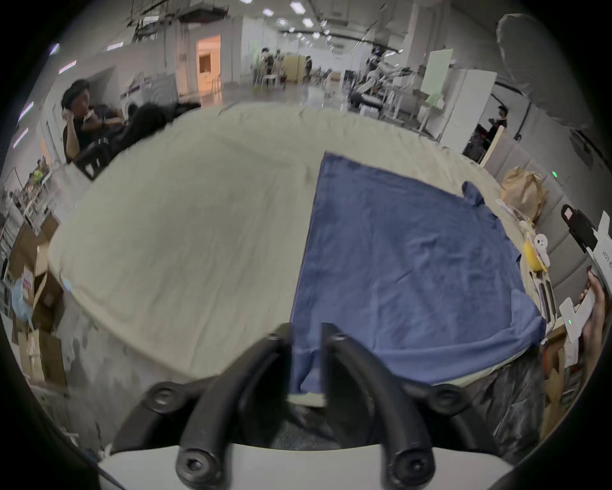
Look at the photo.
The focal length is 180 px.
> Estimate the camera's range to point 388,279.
Maybe 23.2 centimetres.
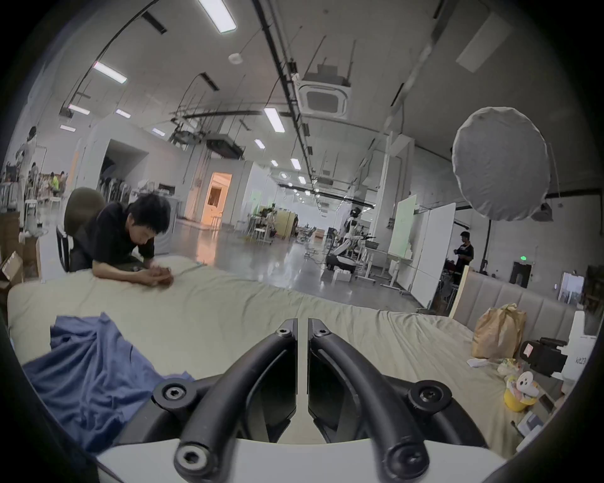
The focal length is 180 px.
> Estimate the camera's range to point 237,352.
Maybe 40.5 centimetres.
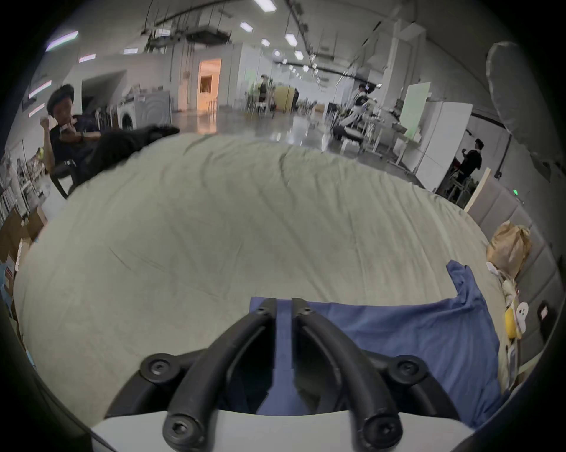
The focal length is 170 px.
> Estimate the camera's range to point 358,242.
Maybe 31.5 centimetres.
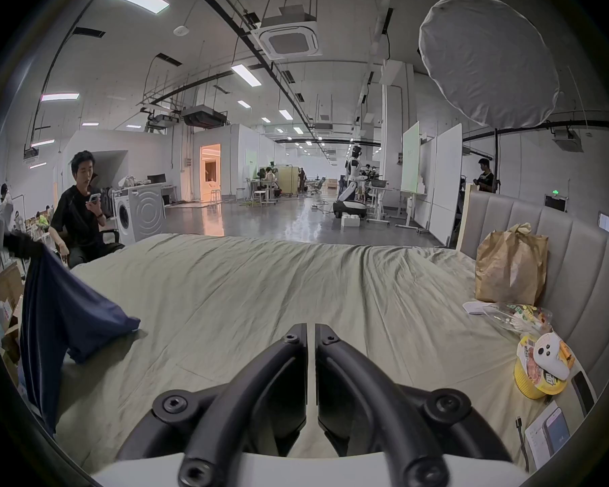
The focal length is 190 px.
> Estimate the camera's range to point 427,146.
Maybe 292.7 centimetres.
